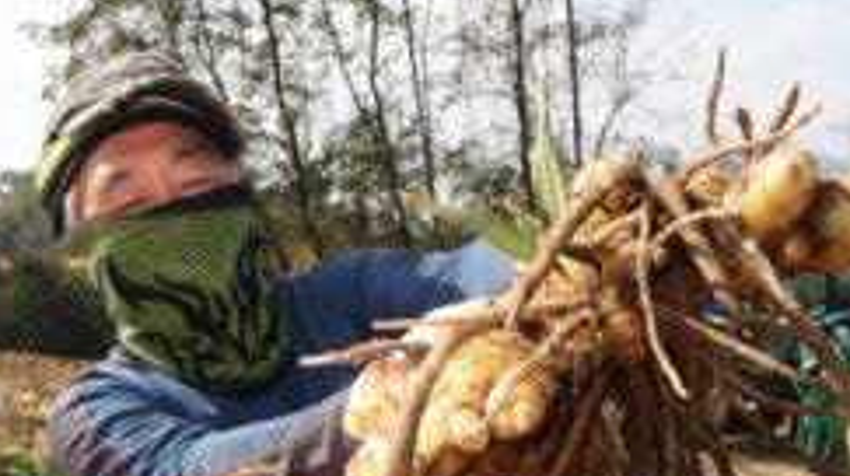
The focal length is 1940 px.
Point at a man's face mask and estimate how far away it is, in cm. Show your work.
Pixel: (190, 288)
Edges: (92, 222), (281, 365)
Span in the image = sqrt((281 - 92)^2 + (365 - 222)^2) = 237 px
Real span: about 28.4 cm
Distance from the camera = focal length * real span / span in the image = 1940 * 28.4 / 237 = 232.5 cm
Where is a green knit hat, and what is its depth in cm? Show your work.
Pixel: (120, 110)
Edges: (33, 173), (201, 82)
Span in the image = sqrt((201 - 33)^2 + (173 - 82)^2) = 191 px
Real span: about 22.6 cm
Distance from the camera = focal length * real span / span in the image = 1940 * 22.6 / 191 = 229.5 cm
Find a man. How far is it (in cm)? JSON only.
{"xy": [208, 306], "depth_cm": 234.2}
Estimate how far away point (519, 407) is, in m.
1.46
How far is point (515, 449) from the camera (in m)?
1.50
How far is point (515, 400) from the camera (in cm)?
146.3
